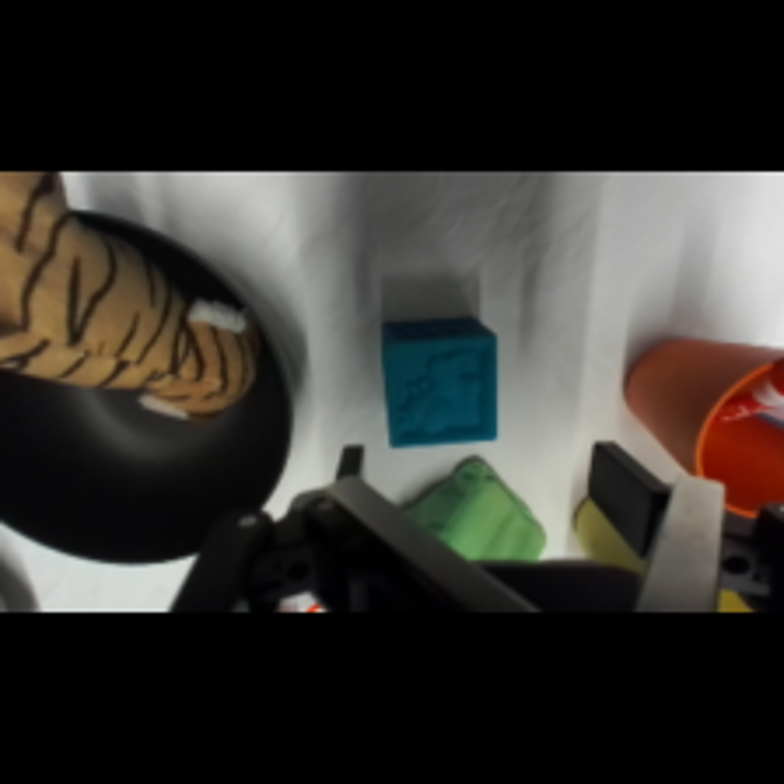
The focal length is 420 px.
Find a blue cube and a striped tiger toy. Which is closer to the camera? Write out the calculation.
Blue cube: pixel (439, 376), depth: about 20.7 cm
Striped tiger toy: pixel (78, 306), depth: about 15.5 cm
Depths: 15.5 < 20.7
Answer: striped tiger toy
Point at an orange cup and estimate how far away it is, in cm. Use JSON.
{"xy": [677, 390], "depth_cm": 21.2}
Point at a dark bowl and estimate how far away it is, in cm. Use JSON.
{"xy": [92, 474], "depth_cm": 25.0}
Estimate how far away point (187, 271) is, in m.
0.20
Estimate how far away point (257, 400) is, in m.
0.25
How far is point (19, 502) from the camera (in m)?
0.22
